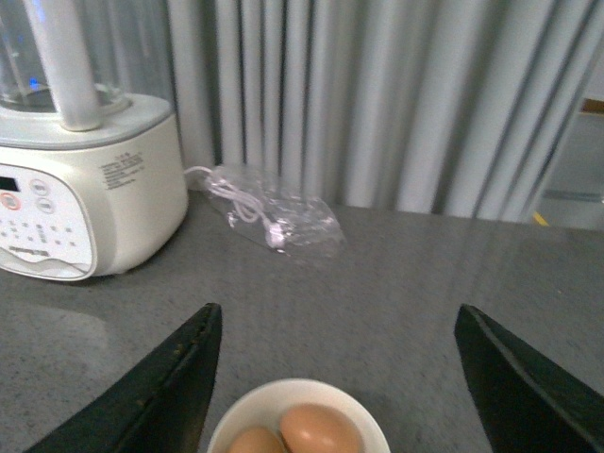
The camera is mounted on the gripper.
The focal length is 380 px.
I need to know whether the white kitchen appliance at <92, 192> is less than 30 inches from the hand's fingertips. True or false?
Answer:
True.
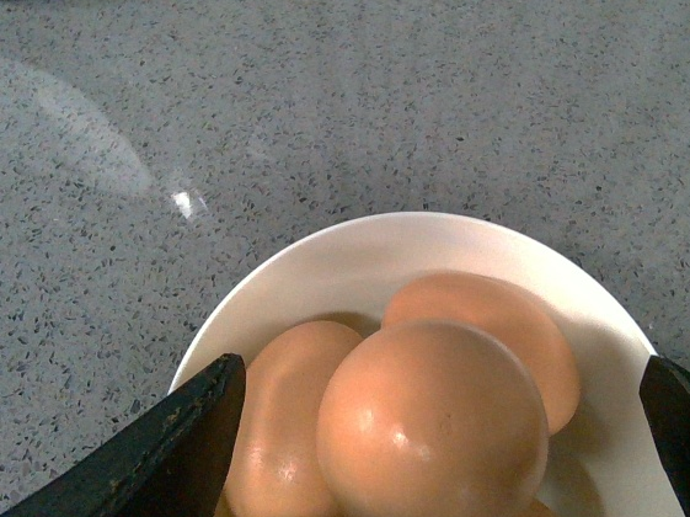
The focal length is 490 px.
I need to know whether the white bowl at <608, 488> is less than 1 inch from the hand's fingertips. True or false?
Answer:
False.
